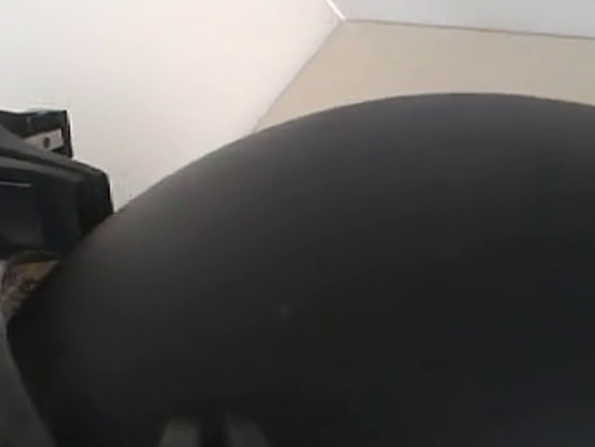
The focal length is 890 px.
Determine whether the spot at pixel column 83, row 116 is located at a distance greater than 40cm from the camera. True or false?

true

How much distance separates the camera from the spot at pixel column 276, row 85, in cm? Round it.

103cm

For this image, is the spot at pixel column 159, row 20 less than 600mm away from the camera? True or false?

false

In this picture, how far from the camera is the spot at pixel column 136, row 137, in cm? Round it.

94cm

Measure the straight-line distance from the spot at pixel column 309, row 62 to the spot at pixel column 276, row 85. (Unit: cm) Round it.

5cm

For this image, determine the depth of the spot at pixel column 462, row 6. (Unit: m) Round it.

0.85m

